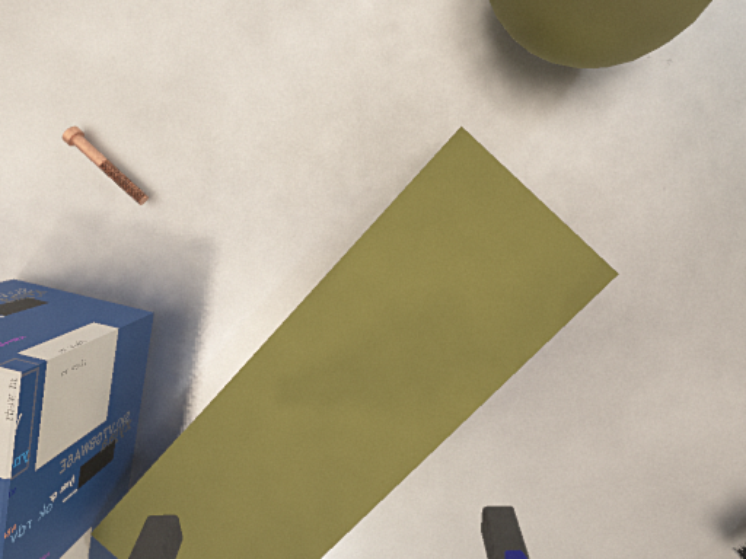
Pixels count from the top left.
Question: If the end effector should aim straight at the block at x=370, y=367, what in-plane move is needed in inches?
Answer: 0.3 in right, then 0.5 in up.

Question: Straight-line distance, gripper fingertips to the box at x=66, y=417 in inches?
Answer: 3.1 in.

Question: Say the move that gets the fingers lined up with the surface at x=643, y=176. [inches]
Answer: 3.5 in right, then 2.3 in up.

Question: gripper-frame offset to the bolt at x=102, y=163 in inches?
Answer: 3.0 in left, then 2.3 in up, then 3.4 in forward.

